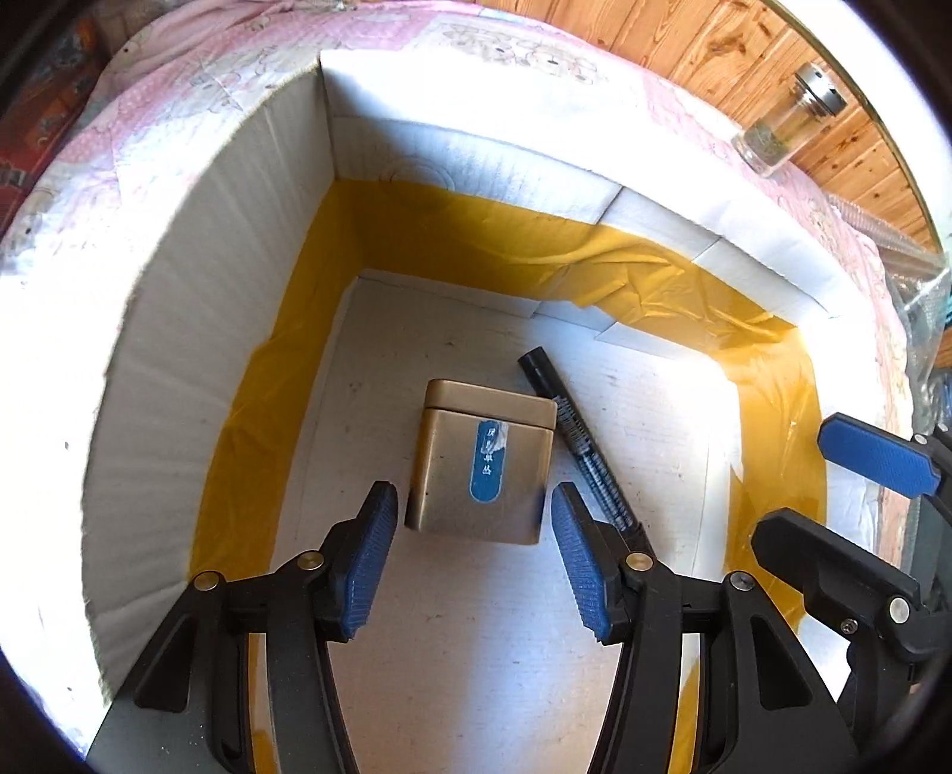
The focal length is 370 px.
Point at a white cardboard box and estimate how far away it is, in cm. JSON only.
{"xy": [179, 370], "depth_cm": 5.6}
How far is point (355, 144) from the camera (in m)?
0.087
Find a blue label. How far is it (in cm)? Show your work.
Position in the image: (482, 465)
Opposite edges: (483, 502), (494, 420)
Size in the image = √((494 − 483)² + (502 − 420)²) = 83 px
True size ≈ 2.7 cm
Depth = focal length × true size / size in the image = 370 × 2.7 / 83 = 12.0 cm
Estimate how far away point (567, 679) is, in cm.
14.9
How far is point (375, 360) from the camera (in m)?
0.165
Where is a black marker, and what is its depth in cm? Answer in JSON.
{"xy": [581, 441], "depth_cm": 16.9}
